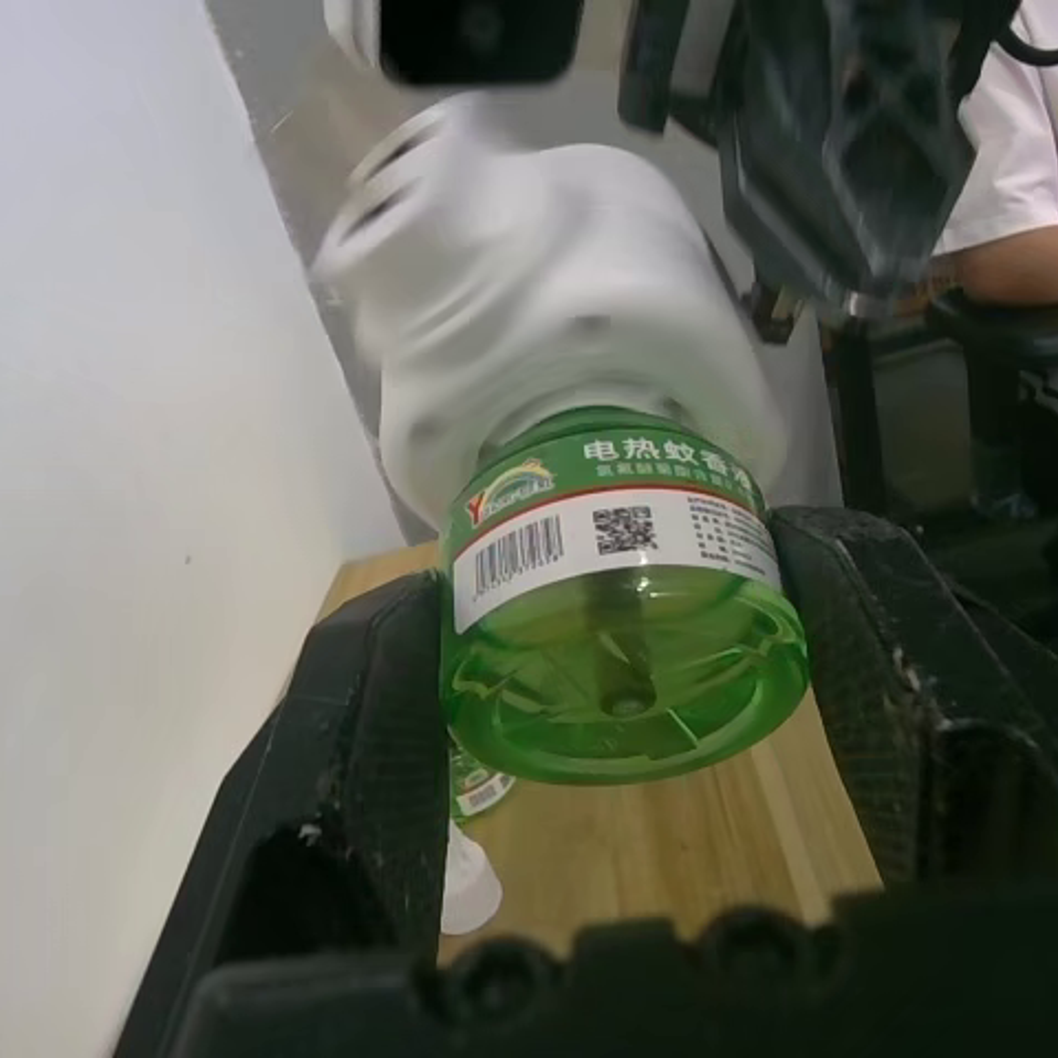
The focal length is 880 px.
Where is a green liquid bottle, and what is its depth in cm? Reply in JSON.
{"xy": [624, 638], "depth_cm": 9.0}
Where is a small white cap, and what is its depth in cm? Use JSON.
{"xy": [474, 887], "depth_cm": 30.9}
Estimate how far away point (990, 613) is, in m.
0.07
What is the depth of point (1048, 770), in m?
0.06
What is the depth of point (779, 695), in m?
0.10
